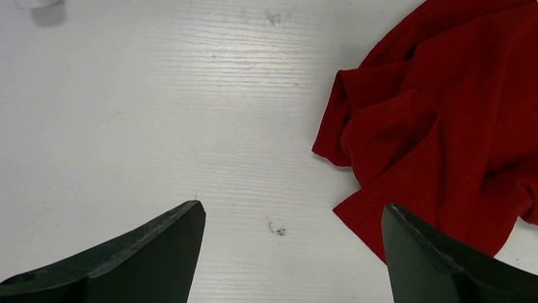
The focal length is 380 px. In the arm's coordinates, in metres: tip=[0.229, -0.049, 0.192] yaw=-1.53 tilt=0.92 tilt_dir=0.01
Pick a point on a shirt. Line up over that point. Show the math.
Shirt: pixel (410, 190)
Going straight down, the gripper lands at: (290, 193)
Error right in the image ≈ 0.095 m
Error up in the image ≈ 0.004 m
Image right, in the arm's axes = (cos(yaw), sin(yaw)) = (cos(-1.53), sin(-1.53)) = (0.041, -0.999)
Image up, in the arm's axes = (-sin(yaw), cos(yaw)) = (0.999, 0.041)
Move = error right * image right + error up * image up = 0.095 * (0.041, -0.999) + 0.004 * (0.999, 0.041) = (0.008, -0.095) m
Target = tip + move = (0.229, -0.049) + (0.008, -0.095) = (0.237, -0.144) m
Distance to move = sqrt(0.008^2 + (-0.095)^2) = 0.095 m
Lined up before moving (within 0.02 m)? 0.095 >= 0.02, so no
